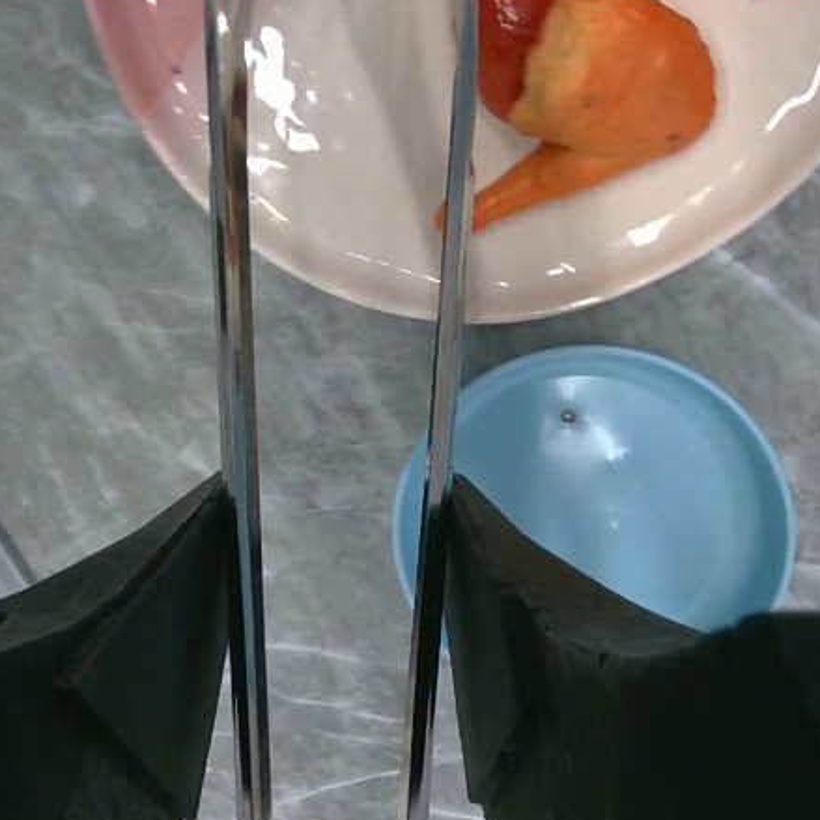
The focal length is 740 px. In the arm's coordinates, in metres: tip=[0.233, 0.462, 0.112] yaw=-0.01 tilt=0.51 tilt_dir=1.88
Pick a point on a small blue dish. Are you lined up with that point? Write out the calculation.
Small blue dish: pixel (632, 494)
Spot straight below the gripper: (401, 342)
Offset right in the picture ≈ 0.074 m
Offset up in the picture ≈ -0.043 m
Picture right, in the arm's axes = (cos(yaw), sin(yaw)) = (cos(-0.01), sin(-0.01)) = (1.000, -0.010)
Picture up, in the arm's axes = (-sin(yaw), cos(yaw)) = (0.010, 1.000)
Move = offset right × picture right + offset up × picture up = 0.074 × (1.000, -0.010) + (-0.043) × (0.010, 1.000) = (0.074, -0.044) m
New position = tip + move = (0.233, 0.462) + (0.074, -0.044) = (0.307, 0.418) m
Length of the move = √(0.074² + (-0.044)²) = 0.086 m
Lined up (within 0.02 m)? 0.086 ≥ 0.02, so no
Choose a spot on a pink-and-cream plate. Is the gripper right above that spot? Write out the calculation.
Pink-and-cream plate: pixel (352, 176)
Spot straight below the gripper: (401, 342)
Offset right in the picture ≈ -0.014 m
Offset up in the picture ≈ 0.052 m
Picture right, in the arm's axes = (cos(yaw), sin(yaw)) = (cos(-0.01), sin(-0.01)) = (1.000, -0.010)
Picture up, in the arm's axes = (-sin(yaw), cos(yaw)) = (0.010, 1.000)
Move = offset right × picture right + offset up × picture up = -0.014 × (1.000, -0.010) + 0.052 × (0.010, 1.000) = (-0.013, 0.052) m
New position = tip + move = (0.233, 0.462) + (-0.013, 0.052) = (0.220, 0.514) m
Length of the move = √((-0.013)² + 0.052²) = 0.054 m
Lined up (within 0.02 m)? 0.054 ≥ 0.02, so no
